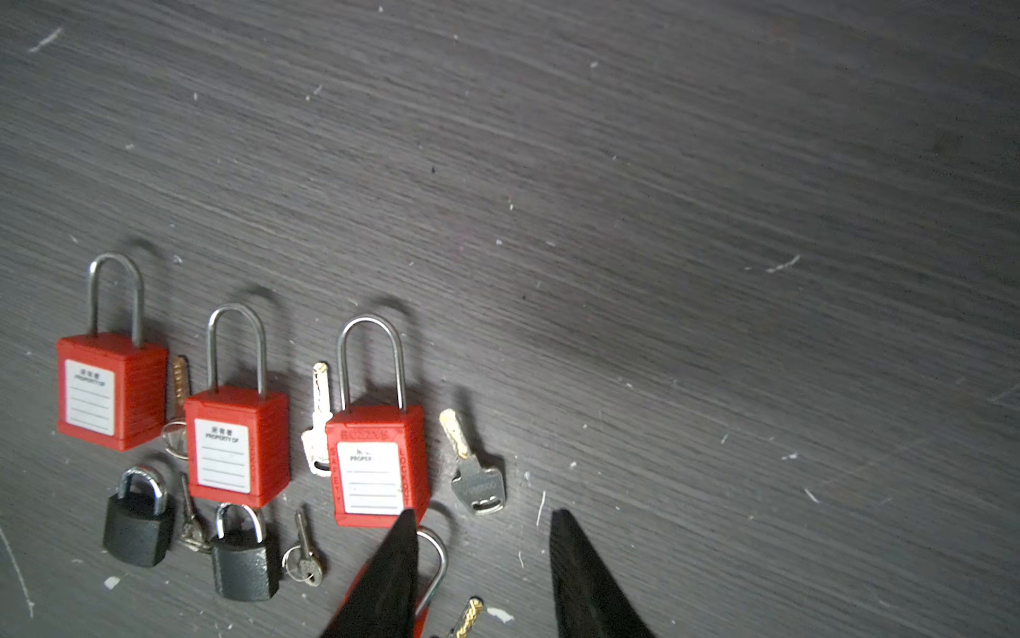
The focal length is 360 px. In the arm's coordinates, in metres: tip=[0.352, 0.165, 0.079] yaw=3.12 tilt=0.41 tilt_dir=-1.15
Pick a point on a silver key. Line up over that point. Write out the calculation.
Silver key: at (474, 475)
Spot straight below the gripper: (511, 424)
Offset right in the image ≈ -0.016 m
Offset up in the image ≈ -0.023 m
Image right, in the arm's axes = (cos(yaw), sin(yaw)) = (cos(3.12), sin(3.12)) = (-1.000, 0.022)
Image up, in the arm's axes = (-sin(yaw), cos(yaw)) = (-0.022, -1.000)
Move = offset right · image right + offset up · image up = -0.016 · (-1.000, 0.022) + (-0.023) · (-0.022, -1.000) = (0.017, 0.023) m
Target = tip + move = (0.352, 0.165) + (0.017, 0.023) = (0.369, 0.188) m
Distance to move = √(0.017² + 0.023²) = 0.029 m
Lined up before the move (within 0.02 m)? 0.029 ≥ 0.02, so no
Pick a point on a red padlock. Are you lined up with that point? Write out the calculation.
Red padlock: at (375, 464)
Spot straight below the gripper: (511, 424)
Offset right in the image ≈ -0.056 m
Offset up in the image ≈ -0.012 m
Image right, in the arm's axes = (cos(yaw), sin(yaw)) = (cos(3.12), sin(3.12)) = (-1.000, 0.022)
Image up, in the arm's axes = (-sin(yaw), cos(yaw)) = (-0.022, -1.000)
Move = offset right · image right + offset up · image up = -0.056 · (-1.000, 0.022) + (-0.012) · (-0.022, -1.000) = (0.056, 0.011) m
Target = tip + move = (0.352, 0.165) + (0.056, 0.011) = (0.408, 0.176) m
Distance to move = √(0.056² + 0.011²) = 0.057 m
Lined up (within 0.02 m)? 0.057 ≥ 0.02, so no
